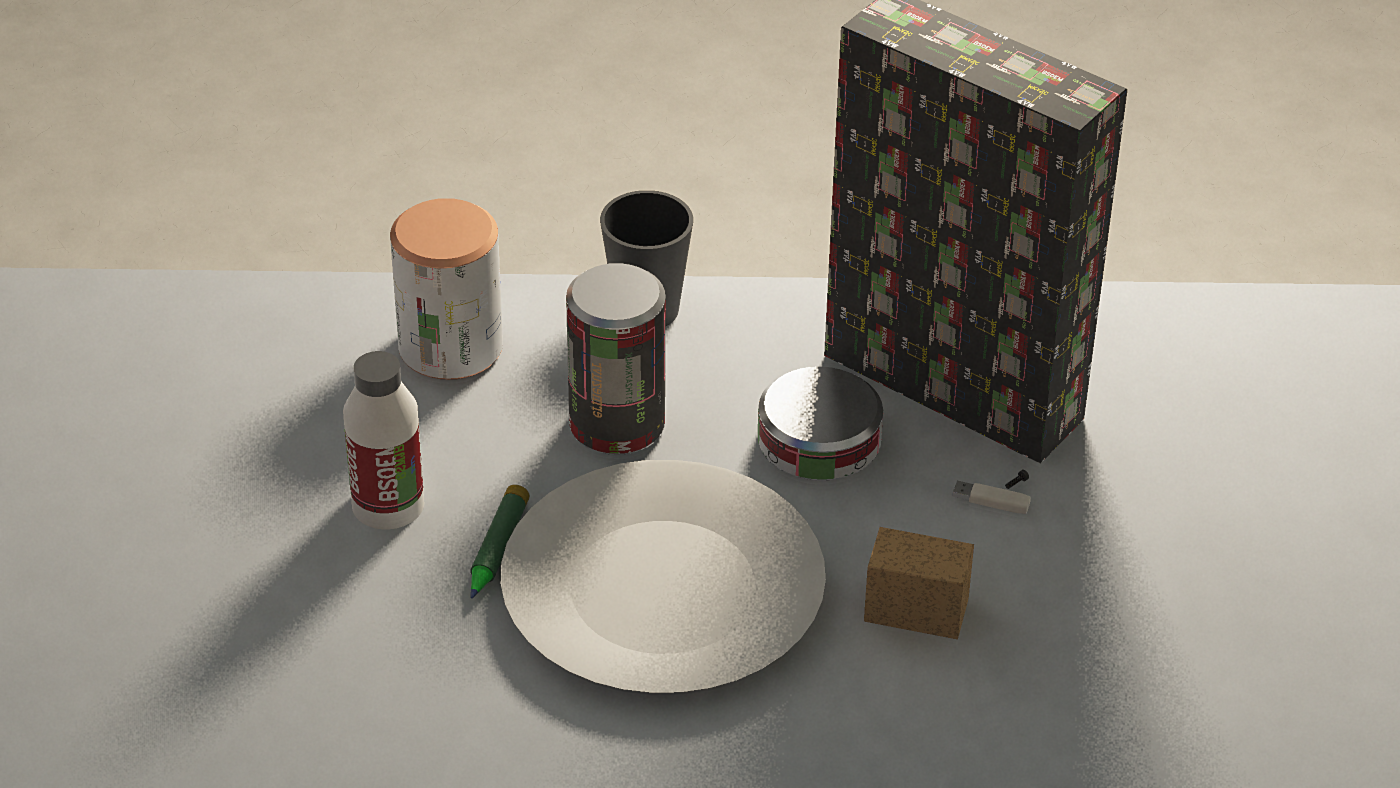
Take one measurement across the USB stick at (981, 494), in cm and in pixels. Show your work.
Physical size ≈ 5.1 cm
Endpoints: (954, 488), (1028, 505)
Apparent size = sqrt((1028 - 954)^2 + (505 - 488)^2) = 76 px
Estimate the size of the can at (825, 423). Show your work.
Physical size ≈ 8.3 cm
Endpoints: (758, 421), (881, 426)
Apparent size = sqrt((881 - 758)^2 + (426 - 421)^2) = 123 px
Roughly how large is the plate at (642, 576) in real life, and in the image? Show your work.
Physical size ≈ 21.0 cm
Endpoints: (501, 576), (825, 576)
Apparent size = 825 - 501 = 324 px
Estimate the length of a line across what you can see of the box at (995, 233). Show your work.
Physical size ≈ 19.3 cm
Endpoints: (831, 212), (1106, 248)
Apparent size = sqrt((1106 - 831)^2 + (248 - 212)^2) = 277 px
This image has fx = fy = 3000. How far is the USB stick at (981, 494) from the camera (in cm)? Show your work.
Depth = focal length * physical size / apparent size = 3000 * 5.1 / 76 = 201.3 cm
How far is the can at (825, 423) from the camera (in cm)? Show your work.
Depth = focal length * physical size / apparent size = 3000 * 8.3 / 123 = 202.4 cm
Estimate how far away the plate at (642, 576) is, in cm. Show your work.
Depth = focal length * physical size / apparent size = 3000 * 21.0 / 324 = 194.4 cm
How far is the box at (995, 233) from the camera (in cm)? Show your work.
Depth = focal length * physical size / apparent size = 3000 * 19.3 / 277 = 209.0 cm
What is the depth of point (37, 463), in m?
2.037
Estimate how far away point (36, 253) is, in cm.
318.6
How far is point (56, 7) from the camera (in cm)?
352.0
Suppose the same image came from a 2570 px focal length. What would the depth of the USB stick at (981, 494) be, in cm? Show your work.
Depth = focal length * physical size / apparent size = 2570 * 5.1 / 76 = 172.5 cm
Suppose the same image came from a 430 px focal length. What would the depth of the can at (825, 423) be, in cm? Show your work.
Depth = focal length * physical size / apparent size = 430 * 8.3 / 123 = 29.0 cm
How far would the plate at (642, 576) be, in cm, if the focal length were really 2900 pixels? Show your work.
Depth = focal length * physical size / apparent size = 2900 * 21.0 / 324 = 188.0 cm
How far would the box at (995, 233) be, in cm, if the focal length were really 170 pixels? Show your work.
Depth = focal length * physical size / apparent size = 170 * 19.3 / 277 = 11.8 cm
